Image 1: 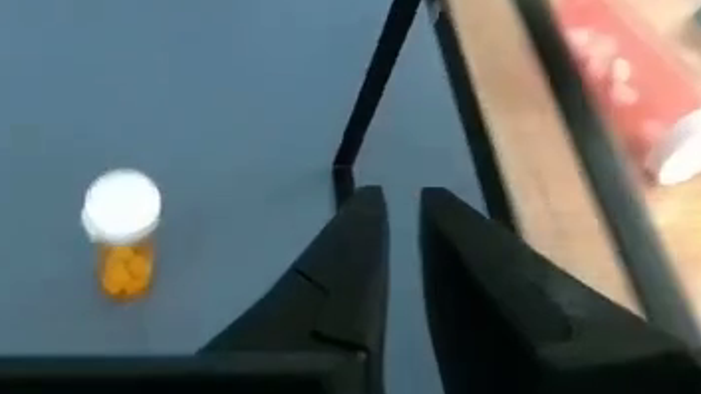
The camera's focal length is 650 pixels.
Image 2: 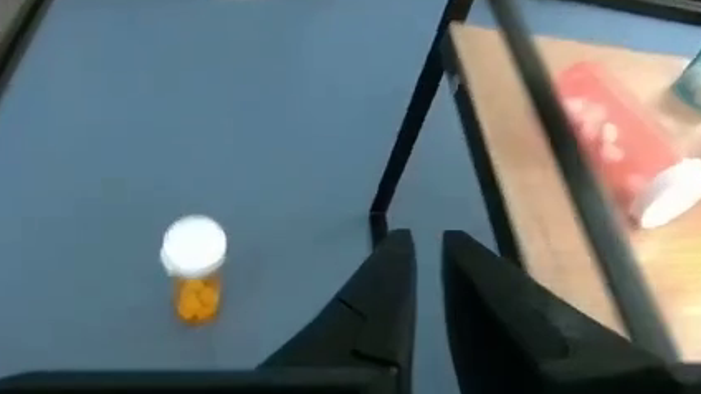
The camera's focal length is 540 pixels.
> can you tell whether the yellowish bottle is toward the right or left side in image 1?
left
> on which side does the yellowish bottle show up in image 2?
left
